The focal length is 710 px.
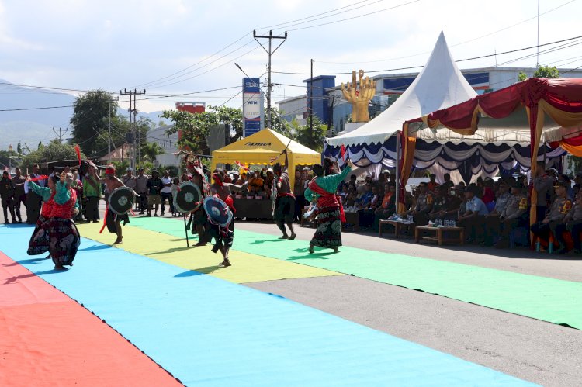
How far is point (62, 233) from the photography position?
12156 millimetres

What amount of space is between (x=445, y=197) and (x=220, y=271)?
28.4 feet

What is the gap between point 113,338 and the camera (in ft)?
23.1

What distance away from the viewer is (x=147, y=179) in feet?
95.6

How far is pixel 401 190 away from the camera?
20312 mm

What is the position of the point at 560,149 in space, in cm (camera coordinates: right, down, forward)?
(883, -145, 2312)

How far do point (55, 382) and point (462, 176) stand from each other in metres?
21.1

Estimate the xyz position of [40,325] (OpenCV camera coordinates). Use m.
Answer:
(-2.76, 1.46, 7.80)

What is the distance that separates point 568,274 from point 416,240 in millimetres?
6297

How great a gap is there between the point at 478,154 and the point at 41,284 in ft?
54.3

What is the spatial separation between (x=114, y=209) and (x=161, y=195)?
13466 mm

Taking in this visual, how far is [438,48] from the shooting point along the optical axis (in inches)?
979

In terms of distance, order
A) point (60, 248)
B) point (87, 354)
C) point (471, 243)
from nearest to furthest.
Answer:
point (87, 354) < point (60, 248) < point (471, 243)

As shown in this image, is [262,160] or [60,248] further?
[262,160]

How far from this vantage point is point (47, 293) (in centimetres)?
989

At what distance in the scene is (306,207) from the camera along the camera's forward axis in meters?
23.8

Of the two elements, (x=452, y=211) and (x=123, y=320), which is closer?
(x=123, y=320)

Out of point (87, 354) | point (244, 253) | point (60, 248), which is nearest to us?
point (87, 354)

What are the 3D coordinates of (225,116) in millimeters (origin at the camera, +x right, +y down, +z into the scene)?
(-6488, -7601, 69875)

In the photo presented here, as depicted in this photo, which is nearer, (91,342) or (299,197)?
(91,342)

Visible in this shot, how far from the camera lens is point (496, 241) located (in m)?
16.4

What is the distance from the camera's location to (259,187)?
84.3 ft

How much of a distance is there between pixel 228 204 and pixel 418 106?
12229 millimetres
